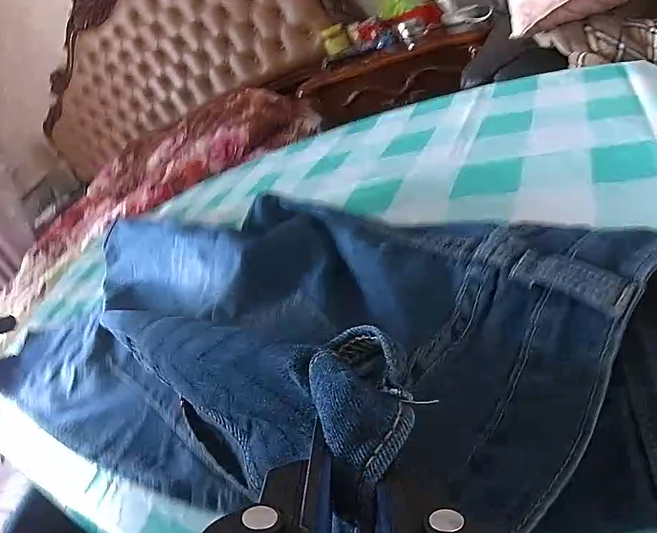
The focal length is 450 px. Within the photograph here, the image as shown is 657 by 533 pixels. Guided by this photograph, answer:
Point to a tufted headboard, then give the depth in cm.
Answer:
[194, 32], 161.7 cm

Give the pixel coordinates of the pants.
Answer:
[597, 365]

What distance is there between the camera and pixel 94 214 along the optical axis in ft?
5.273

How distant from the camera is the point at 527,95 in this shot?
43.8cm

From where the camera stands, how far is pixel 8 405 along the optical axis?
55.3 cm

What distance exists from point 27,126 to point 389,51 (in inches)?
100.21

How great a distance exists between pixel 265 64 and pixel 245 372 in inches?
66.46

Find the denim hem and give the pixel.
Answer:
(362, 408)

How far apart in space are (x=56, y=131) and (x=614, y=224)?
114.17 inches

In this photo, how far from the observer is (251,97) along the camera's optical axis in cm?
152.7

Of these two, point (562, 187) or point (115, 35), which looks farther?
point (115, 35)

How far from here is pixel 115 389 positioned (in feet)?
1.221

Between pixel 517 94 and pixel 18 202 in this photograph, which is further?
pixel 18 202

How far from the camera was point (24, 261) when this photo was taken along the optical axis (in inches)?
63.13

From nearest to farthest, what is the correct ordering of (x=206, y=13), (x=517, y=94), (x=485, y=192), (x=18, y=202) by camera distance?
(x=485, y=192)
(x=517, y=94)
(x=206, y=13)
(x=18, y=202)

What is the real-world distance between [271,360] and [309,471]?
0.084 m

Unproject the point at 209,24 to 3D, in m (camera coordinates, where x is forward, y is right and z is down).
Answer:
(1.565, -0.477, -0.986)

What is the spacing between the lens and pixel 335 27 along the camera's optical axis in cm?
137.2

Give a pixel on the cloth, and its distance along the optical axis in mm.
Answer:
(526, 148), 344 mm

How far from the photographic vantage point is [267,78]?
1659 millimetres

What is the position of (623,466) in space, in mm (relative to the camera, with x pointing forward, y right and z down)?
(119, 103, 67)
